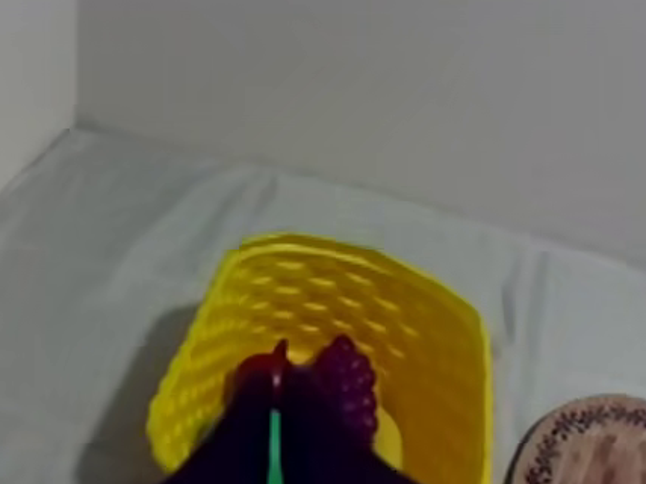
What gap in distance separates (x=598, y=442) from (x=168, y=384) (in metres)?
0.377

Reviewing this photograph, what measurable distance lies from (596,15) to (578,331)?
33.4cm

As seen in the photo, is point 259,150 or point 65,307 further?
point 259,150

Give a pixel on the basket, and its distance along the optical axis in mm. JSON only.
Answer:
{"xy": [208, 362], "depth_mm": 376}

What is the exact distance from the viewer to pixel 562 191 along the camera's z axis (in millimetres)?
656

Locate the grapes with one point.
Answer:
(348,384)

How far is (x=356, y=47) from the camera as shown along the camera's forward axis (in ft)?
1.982

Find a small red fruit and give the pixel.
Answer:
(265, 365)

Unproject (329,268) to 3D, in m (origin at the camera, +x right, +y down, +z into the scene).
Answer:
(0.004, 0.019, 0.433)

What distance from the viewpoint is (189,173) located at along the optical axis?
64.8 cm

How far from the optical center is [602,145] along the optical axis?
0.618 metres

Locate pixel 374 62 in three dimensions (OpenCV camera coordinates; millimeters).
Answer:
(57, -192, 609)

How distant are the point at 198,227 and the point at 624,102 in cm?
48.8

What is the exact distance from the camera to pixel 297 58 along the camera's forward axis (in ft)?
2.027

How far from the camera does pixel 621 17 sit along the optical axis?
539 mm

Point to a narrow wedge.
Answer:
(274, 415)

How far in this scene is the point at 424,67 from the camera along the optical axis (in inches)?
23.80

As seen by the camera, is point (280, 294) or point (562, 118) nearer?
point (280, 294)

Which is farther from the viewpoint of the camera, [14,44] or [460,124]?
[460,124]

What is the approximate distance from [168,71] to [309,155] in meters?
0.191

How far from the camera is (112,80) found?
65.7cm
